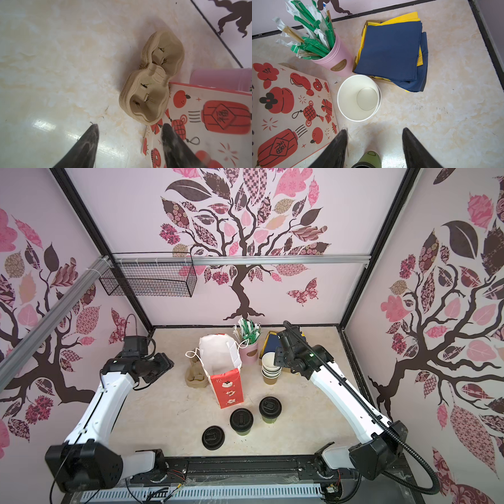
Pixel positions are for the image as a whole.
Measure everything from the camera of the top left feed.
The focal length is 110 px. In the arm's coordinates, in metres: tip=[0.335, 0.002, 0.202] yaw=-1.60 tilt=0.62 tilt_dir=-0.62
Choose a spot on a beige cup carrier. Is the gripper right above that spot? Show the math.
Beige cup carrier: at (151, 81)
Going straight down, the gripper lands at: (99, 94)
Offset right in the picture ≈ 0.113 m
Offset up in the picture ≈ 0.032 m
Picture right, in the arm's axes = (cos(yaw), sin(yaw)) = (cos(-1.60), sin(-1.60)) = (-0.029, -1.000)
Picture up, in the arm's axes = (-sin(yaw), cos(yaw)) = (1.000, -0.029)
Move = offset right × picture right + offset up × picture up = 0.113 × (-0.029, -1.000) + 0.032 × (1.000, -0.029) = (0.029, -0.114) m
Goal = tip + move = (0.335, 0.002) + (0.029, -0.114) = (0.364, -0.112) m
Distance to move = √(0.029² + (-0.114)²) = 0.118 m
Lined up (within 0.02 m)? 0.118 ≥ 0.02, so no
